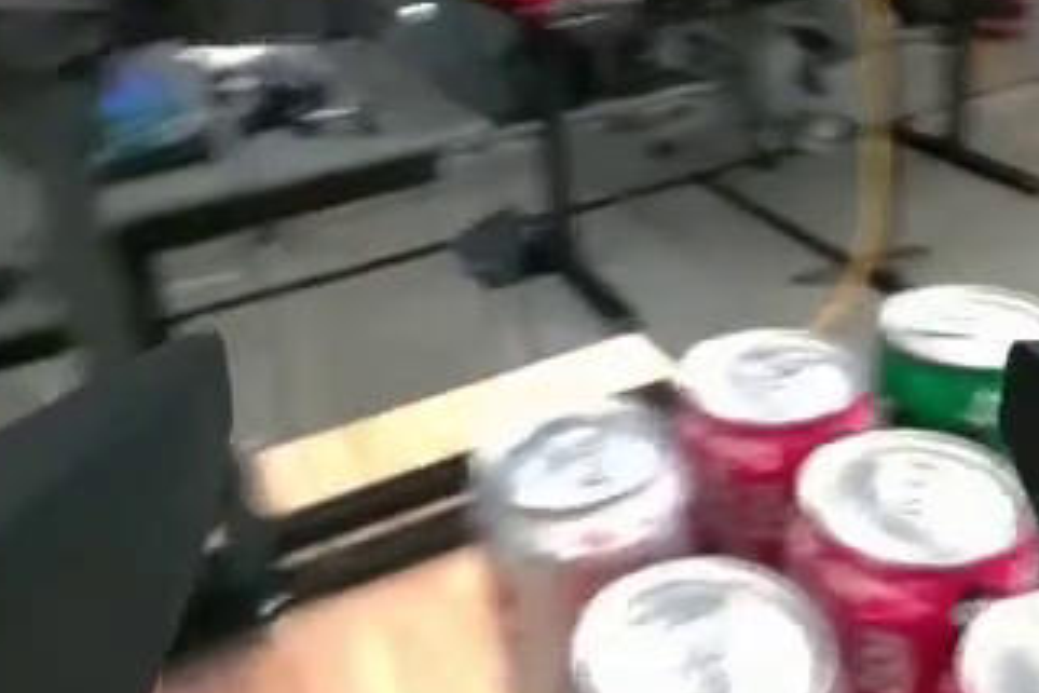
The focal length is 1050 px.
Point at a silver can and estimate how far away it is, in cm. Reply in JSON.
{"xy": [577, 471], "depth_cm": 29.7}
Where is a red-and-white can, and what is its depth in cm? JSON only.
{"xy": [917, 542], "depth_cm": 25.5}
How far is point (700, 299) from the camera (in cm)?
266.4
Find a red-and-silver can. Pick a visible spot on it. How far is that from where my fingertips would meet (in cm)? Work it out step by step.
Where the fingertips would meet: pixel (646, 376), depth ≈ 10.9 cm
Red-and-silver can: pixel (707, 665), depth ≈ 22.9 cm
Forward = object depth − fingertip depth = 22.9 − 10.9 = 12.0 cm
Right of the fingertips ≈ 2.5 cm
Down from the fingertips ≈ 8.4 cm
Distance = √(forward² + right² + down²) = √(12.0² + 2.5² + 8.4²) = 14.9 cm
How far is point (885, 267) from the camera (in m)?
2.708
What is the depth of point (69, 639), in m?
0.074
